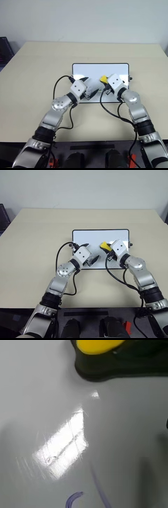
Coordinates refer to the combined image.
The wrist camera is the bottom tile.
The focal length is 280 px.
distance from camera to the point at column 140, row 479: 12.7 centimetres
the point at column 37, row 348 distance from viewpoint: 14.9 centimetres
distance from the point at column 87, row 393 to the point at column 11, row 358: 4.4 centimetres
est. distance the point at column 78, row 435 to the point at column 137, row 489: 3.5 centimetres
the point at column 11, row 358 observed depth: 14.3 centimetres
the point at column 87, row 393 depth from viewpoint: 14.3 centimetres
